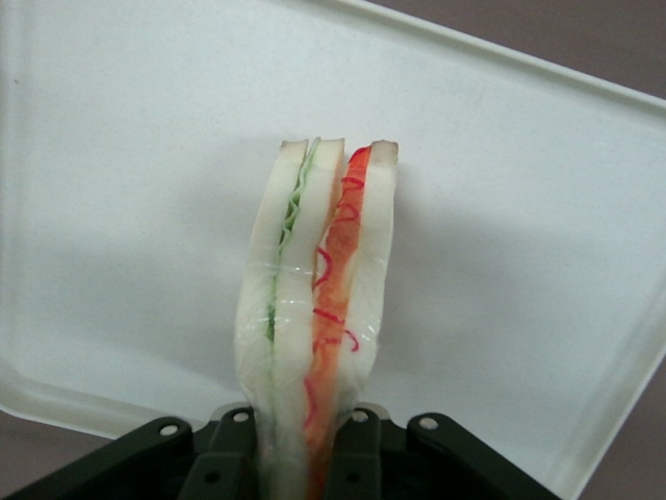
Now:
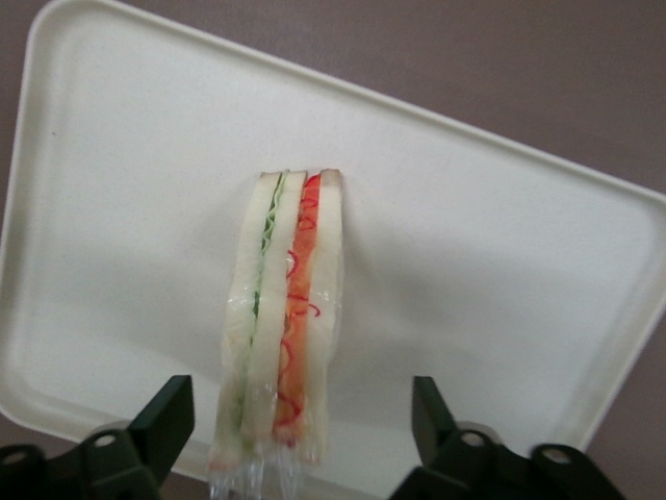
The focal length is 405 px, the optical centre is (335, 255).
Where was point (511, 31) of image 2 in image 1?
out of view
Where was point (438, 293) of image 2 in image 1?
[470, 250]
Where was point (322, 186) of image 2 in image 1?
moved
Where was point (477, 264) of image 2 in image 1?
[513, 215]
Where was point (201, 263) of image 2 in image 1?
[200, 228]
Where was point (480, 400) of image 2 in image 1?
[515, 365]
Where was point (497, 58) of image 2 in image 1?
out of view
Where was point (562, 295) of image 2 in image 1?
[608, 246]
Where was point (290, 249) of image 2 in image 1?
moved
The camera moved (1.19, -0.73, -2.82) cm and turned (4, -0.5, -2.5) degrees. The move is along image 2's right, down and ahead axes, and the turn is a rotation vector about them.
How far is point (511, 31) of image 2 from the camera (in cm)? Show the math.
Same point in image 1: out of view, so can't triangulate
Depth by eye: about 21.2 cm
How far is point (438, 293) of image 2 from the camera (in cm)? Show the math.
Same point in image 1: (470, 250)
Lens distortion: small
Corrected for the turn = (470, 250) rotated by (-4, 0.5, 2.5) degrees = (474, 284)
Parallax in x = 474 - 438 = 36 px
Pixels from centre = 474 - 335 = 139 px
Depth = (focal length * move right - pixels from centre * move ahead) / parallax = (405 * 1.19 - 139 * (-2.82)) / 36 = (481.95 - (-391.98)) / 36 = 873.93 / 36 = 24.3 cm
